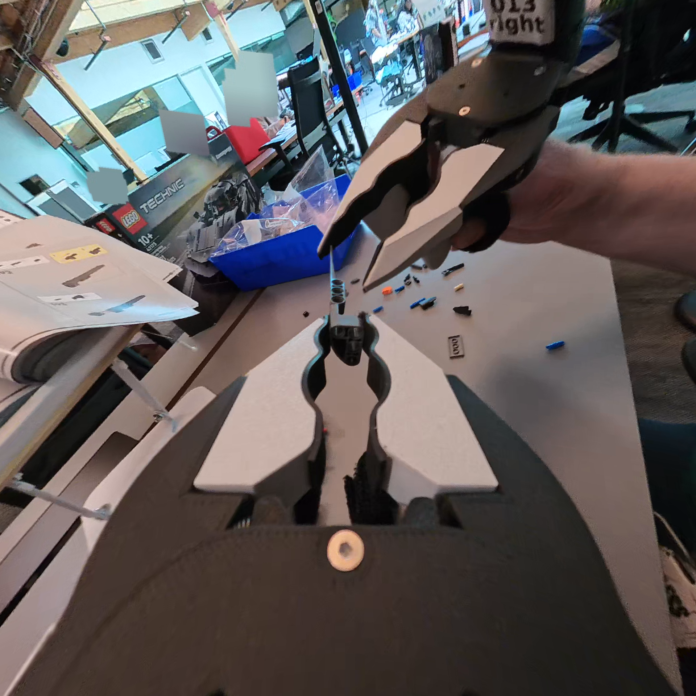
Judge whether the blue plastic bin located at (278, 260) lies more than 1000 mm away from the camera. No.
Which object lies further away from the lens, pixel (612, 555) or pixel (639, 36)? pixel (639, 36)
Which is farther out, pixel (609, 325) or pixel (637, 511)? pixel (609, 325)
